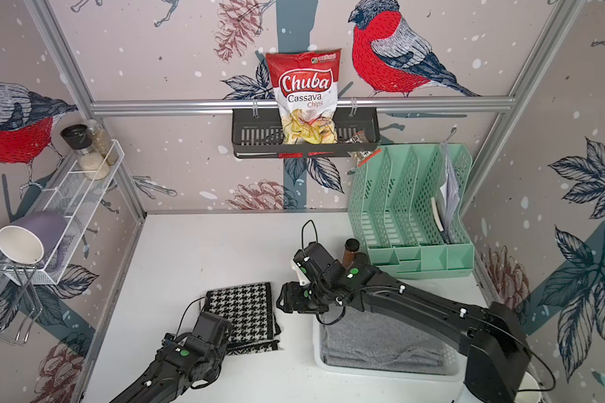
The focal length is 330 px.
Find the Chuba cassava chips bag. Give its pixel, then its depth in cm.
(307, 112), 86.6 cm
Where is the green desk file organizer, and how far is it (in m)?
(404, 201), 1.127 m
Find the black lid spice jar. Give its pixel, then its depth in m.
(94, 166), 0.845 m
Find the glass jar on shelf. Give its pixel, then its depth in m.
(100, 139), 0.862 m
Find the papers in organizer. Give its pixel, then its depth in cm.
(445, 205), 94.0 cm
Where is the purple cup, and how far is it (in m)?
(29, 239), 0.619 m
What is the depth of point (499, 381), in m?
0.45
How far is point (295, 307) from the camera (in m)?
0.72
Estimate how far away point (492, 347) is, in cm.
44.2
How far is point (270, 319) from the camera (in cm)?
90.7
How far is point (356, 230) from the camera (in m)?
1.15
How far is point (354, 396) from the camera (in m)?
0.82
